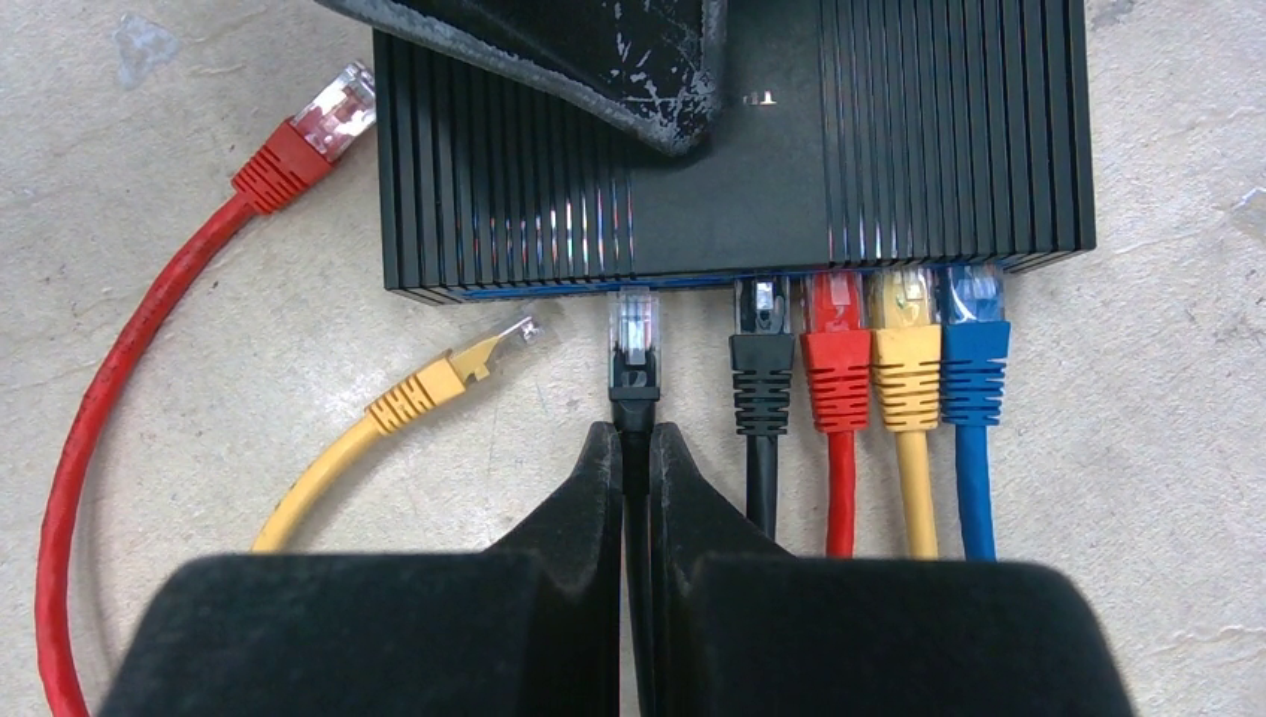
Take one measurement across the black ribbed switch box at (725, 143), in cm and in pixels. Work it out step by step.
Actual size ~ 13.7 cm
Edge pixels: (381, 163), (1089, 123)
Apparent size = sqrt((1089 - 381)**2 + (163 - 123)**2) = 709 px
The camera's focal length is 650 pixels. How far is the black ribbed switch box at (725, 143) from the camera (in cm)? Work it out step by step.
Depth = focal length * actual size / apparent size = 650 * 13.7 / 709 = 12.6 cm
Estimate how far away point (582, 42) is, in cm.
10.0
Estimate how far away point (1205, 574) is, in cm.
14.8
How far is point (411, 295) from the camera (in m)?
0.135
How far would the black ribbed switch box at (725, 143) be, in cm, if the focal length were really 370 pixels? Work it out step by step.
Depth = focal length * actual size / apparent size = 370 * 13.7 / 709 = 7.1 cm
